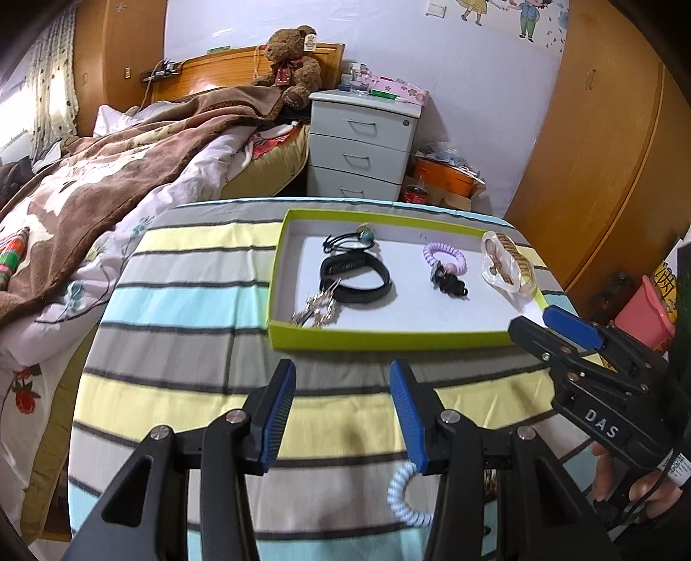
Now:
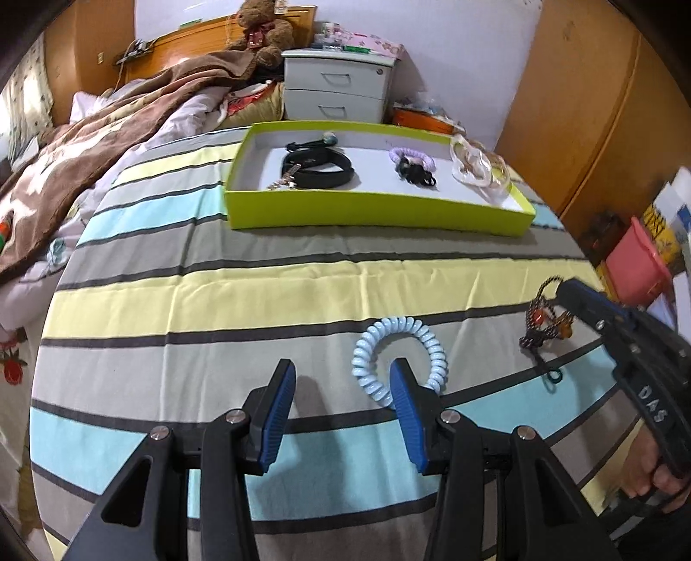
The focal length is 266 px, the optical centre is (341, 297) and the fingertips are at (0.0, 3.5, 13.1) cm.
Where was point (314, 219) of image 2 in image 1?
[353, 347]
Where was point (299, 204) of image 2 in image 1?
[342, 339]
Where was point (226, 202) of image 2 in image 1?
[269, 326]
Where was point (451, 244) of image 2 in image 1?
[475, 364]
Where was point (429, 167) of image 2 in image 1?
[461, 270]
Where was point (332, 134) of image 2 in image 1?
[369, 234]
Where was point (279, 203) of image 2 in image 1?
[322, 336]
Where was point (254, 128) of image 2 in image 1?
[289, 215]
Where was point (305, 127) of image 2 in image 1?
[341, 216]
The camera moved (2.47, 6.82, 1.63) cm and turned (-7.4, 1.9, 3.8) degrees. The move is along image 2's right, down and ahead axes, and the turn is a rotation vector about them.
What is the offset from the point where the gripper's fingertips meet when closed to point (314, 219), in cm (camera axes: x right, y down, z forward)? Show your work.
Match in image 1: (353, 347)
Lens distortion: small
Corrected for the turn = (353, 347) rotated by (7.4, -1.9, -3.8) degrees = (346, 311)
Disparity in y = 311 - 219 = 92 px
Pixels from centre = 311 - 297 = 14 px
Depth = (focal length * move down - pixels from centre * move ahead) / disparity = (266 * 6.82 - 14 * 1.63) / 92 = (1814.12 - 22.82) / 92 = 1791.3 / 92 = 19.5 cm
Right of the camera ≈ -2.0 cm
Down from the camera ≈ -5.9 cm
Offset = (right, down, depth) - fingertips = (-2.0, -5.9, 19.5) - (0.0, 3.5, 13.1) = (-2.0, -9.4, 6.4) cm
Would the fingertips close on that exact spot? no
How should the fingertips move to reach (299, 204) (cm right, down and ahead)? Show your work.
Match in image 1: (342, 339)
Lens distortion: small
Corrected for the turn = (342, 339) rotated by (7.4, -1.9, -3.8) degrees = (335, 304)
Disparity in y = 304 - 204 = 100 px
Pixels from centre = 304 - 297 = 7 px
Depth = (focal length * move down - pixels from centre * move ahead) / disparity = (266 * 6.82 - 7 * 1.63) / 100 = (1814.12 - 11.41) / 100 = 1802.71 / 100 = 18.0 cm
Right of the camera ≈ -3.0 cm
Down from the camera ≈ -6.6 cm
Offset = (right, down, depth) - fingertips = (-3.0, -6.6, 18.0) - (0.0, 3.5, 13.1) = (-3.0, -10.1, 4.9) cm
Would the fingertips close on that exact spot? no
